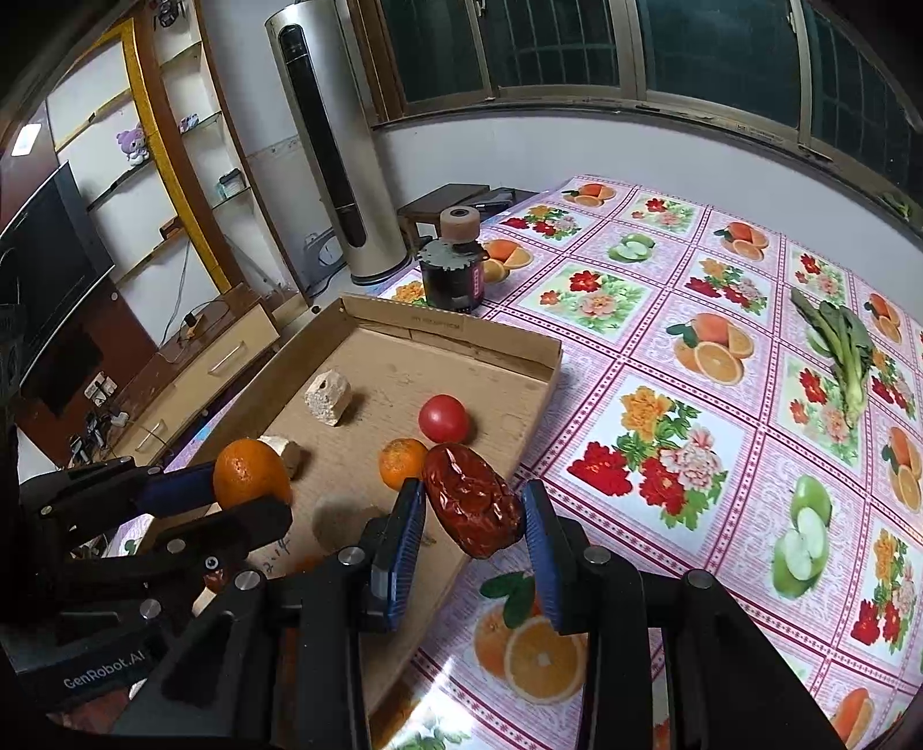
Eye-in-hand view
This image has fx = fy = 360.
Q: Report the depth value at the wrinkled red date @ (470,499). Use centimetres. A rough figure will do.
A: 11
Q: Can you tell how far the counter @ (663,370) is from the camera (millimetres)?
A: 243
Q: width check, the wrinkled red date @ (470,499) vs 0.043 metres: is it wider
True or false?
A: False.
